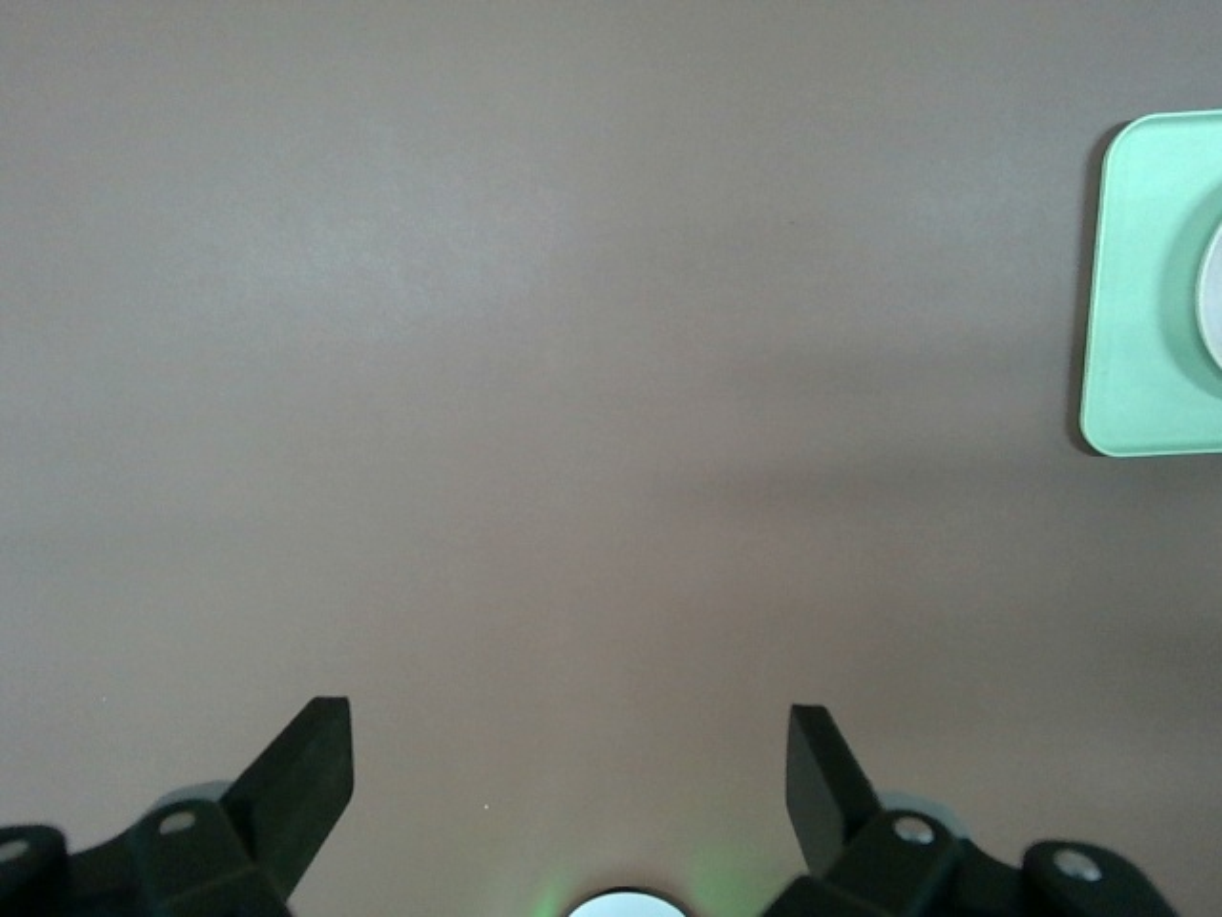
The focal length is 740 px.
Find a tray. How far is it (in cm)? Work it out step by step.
Location: (1152, 381)
Edge pixels: (1151, 115), (1151, 453)
Size in pixels = 453 - 115 = 338 px
Physical size ≈ 26.7 cm
Depth = focal length * physical size / size in pixels = 740 * 26.7 / 338 = 58.5 cm
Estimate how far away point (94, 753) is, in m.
0.702
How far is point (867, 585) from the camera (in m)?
0.653
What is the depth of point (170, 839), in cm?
10.1
